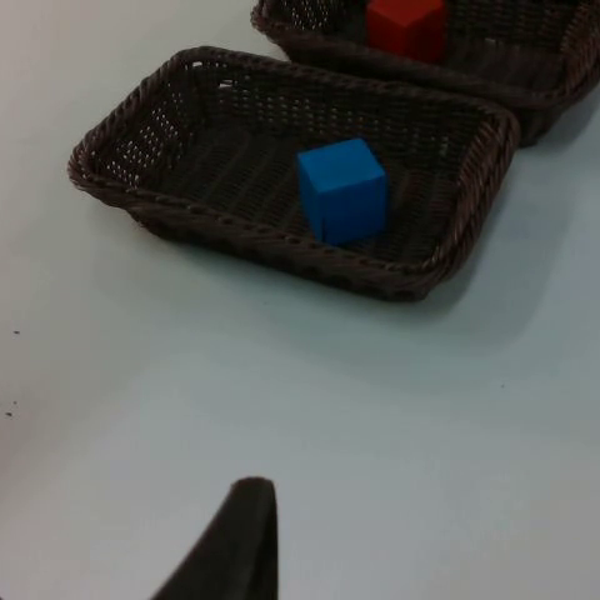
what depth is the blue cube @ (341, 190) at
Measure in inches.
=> 20.1
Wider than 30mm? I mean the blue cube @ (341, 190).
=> yes
